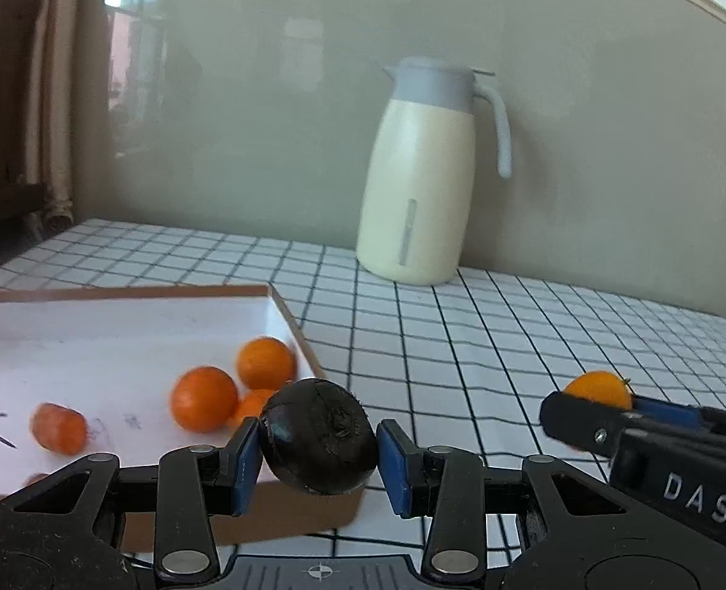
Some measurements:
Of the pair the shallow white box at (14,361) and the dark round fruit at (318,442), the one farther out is the shallow white box.
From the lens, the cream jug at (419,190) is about 20 in away.
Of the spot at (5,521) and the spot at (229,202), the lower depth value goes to the spot at (5,521).
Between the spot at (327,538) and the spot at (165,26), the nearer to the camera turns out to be the spot at (327,538).
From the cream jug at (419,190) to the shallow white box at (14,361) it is 17 in.
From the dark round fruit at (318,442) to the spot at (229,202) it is 23 in.
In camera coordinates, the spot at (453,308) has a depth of 20 in.
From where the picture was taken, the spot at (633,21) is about 21 in away.
